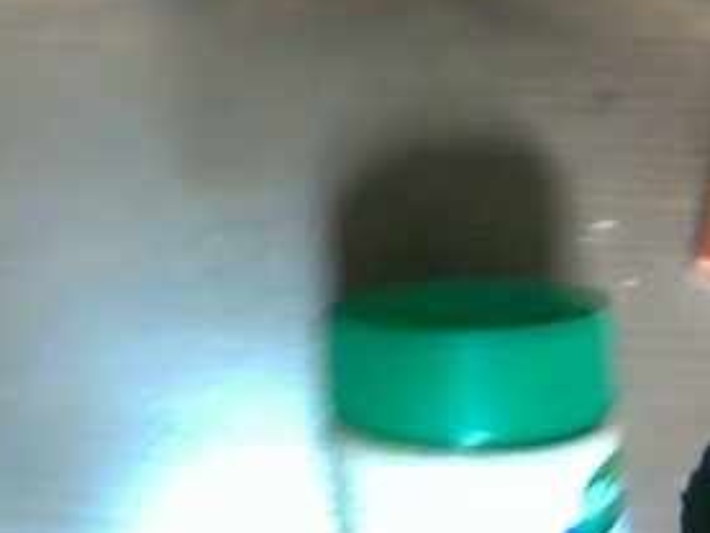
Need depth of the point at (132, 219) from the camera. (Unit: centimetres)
21.5 centimetres
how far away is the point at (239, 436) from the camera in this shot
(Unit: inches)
8.9 inches
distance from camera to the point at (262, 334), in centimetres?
22.2 centimetres
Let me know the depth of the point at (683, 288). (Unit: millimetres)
232 millimetres
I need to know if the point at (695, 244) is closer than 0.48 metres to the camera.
yep
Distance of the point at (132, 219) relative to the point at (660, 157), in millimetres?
141 millimetres
